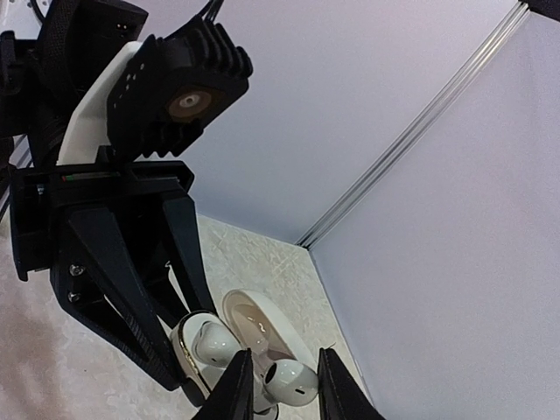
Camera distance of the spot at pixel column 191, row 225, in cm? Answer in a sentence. Measured from the camera, the spot at pixel column 191, row 225 is 13.7 cm away.
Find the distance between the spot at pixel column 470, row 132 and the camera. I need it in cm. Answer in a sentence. From the viewpoint of this photo, the spot at pixel column 470, row 132 is 57.9 cm away.
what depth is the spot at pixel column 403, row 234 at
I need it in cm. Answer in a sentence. The spot at pixel column 403, row 234 lies at roughly 64.6 cm from the camera.
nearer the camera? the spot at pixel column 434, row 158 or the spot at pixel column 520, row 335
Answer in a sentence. Of the spot at pixel column 434, row 158 and the spot at pixel column 520, row 335, the camera is closer to the spot at pixel column 520, row 335.
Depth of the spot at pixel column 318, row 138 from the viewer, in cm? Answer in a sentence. The spot at pixel column 318, row 138 has a depth from the camera of 65.7 cm.
